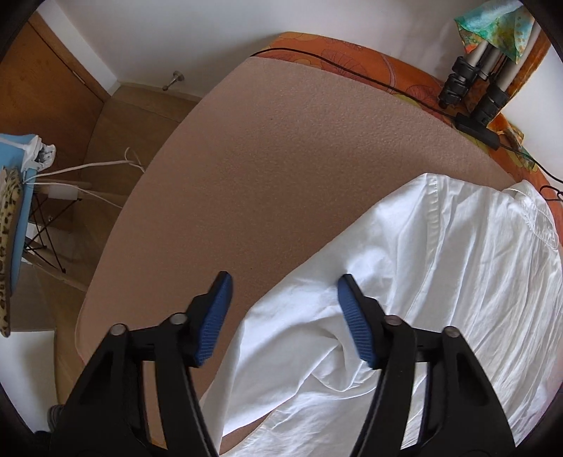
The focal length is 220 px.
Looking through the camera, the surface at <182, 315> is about 7.5 cm away.
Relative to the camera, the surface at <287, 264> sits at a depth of 15.8 cm.
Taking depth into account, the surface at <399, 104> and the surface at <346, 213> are 14.2 cm apart.
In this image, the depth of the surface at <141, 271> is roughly 17.3 cm.
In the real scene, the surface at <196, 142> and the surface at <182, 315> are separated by 18.0 cm, point to point.
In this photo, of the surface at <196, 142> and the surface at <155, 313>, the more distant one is the surface at <196, 142>.
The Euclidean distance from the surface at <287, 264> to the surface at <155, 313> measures 12.8 cm.
